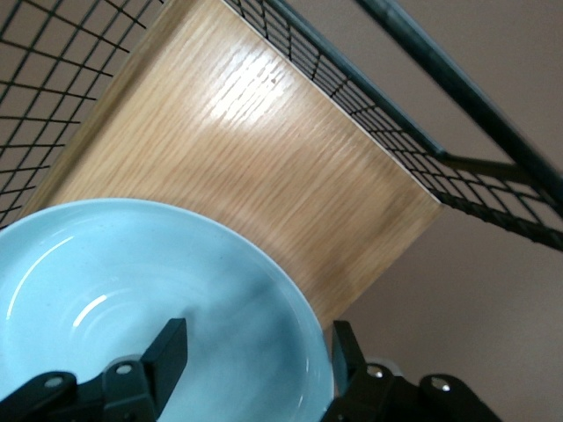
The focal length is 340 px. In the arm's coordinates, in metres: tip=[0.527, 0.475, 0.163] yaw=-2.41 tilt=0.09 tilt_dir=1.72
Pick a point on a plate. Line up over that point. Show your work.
Plate: at (97, 272)
Spot straight below the gripper: (261, 333)
Offset right in the picture ≈ -0.077 m
Offset up in the picture ≈ 0.033 m
Picture right, in the arm's axes = (cos(yaw), sin(yaw)) = (cos(-2.41), sin(-2.41)) = (-0.744, -0.668)
Picture up, in the arm's axes = (-sin(yaw), cos(yaw)) = (0.668, -0.744)
Move = offset right × picture right + offset up × picture up = -0.077 × (-0.744, -0.668) + 0.033 × (0.668, -0.744) = (0.079, 0.027) m
New position = tip + move = (0.527, 0.475) + (0.079, 0.027) = (0.606, 0.502) m
Distance to move = √(0.079² + 0.027²) = 0.083 m
Lined up before moving (within 0.02 m)? 0.083 ≥ 0.02, so no
